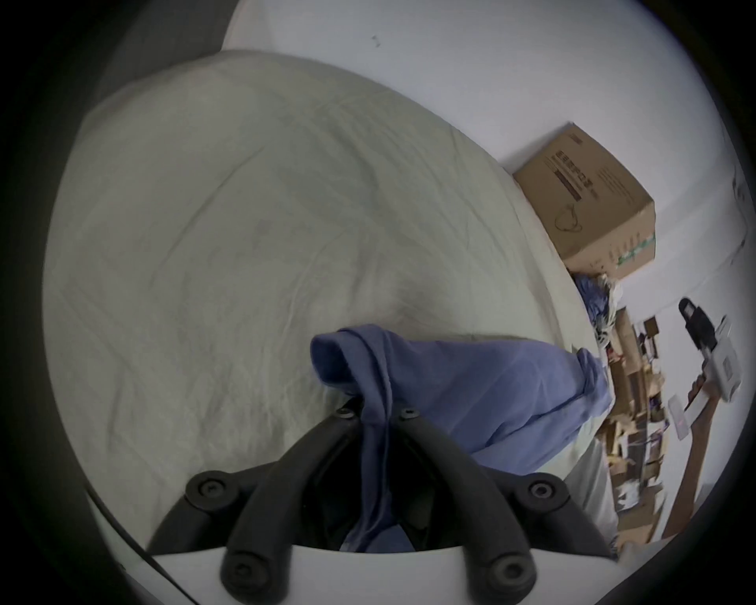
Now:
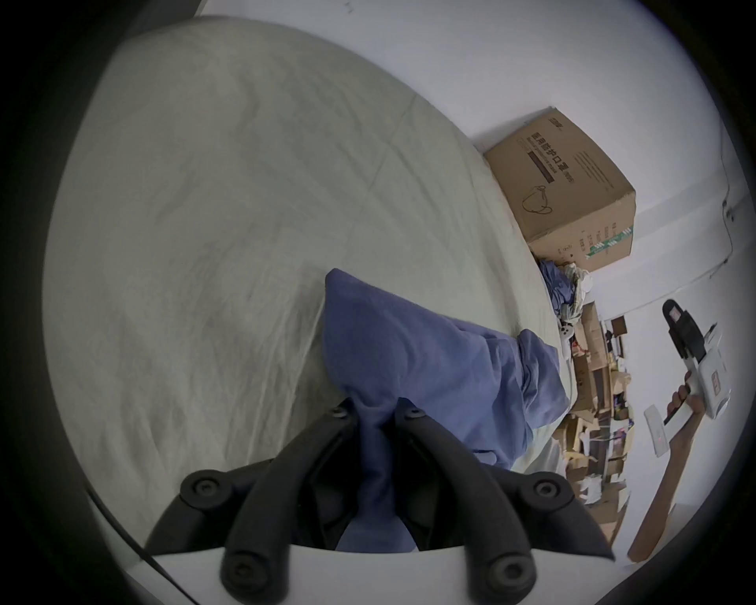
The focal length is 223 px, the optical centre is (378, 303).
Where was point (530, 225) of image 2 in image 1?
[564, 244]
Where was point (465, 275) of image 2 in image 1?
[528, 308]
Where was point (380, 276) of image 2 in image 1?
[486, 321]
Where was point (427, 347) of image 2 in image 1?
[525, 367]
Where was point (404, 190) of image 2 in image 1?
[482, 244]
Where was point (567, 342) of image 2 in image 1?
[604, 349]
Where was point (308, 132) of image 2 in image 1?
[413, 201]
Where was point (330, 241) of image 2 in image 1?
[458, 300]
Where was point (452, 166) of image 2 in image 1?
[500, 205]
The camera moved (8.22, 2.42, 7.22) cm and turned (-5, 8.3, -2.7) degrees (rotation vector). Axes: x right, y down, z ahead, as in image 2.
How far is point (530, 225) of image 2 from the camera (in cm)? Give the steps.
Match in image 1: (564, 244)
Lens distortion: too large to triangulate
Depth ≈ 67.5 cm
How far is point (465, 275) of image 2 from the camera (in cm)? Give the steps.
Match in image 1: (528, 308)
Lens distortion: too large to triangulate
Depth ≈ 25.4 cm
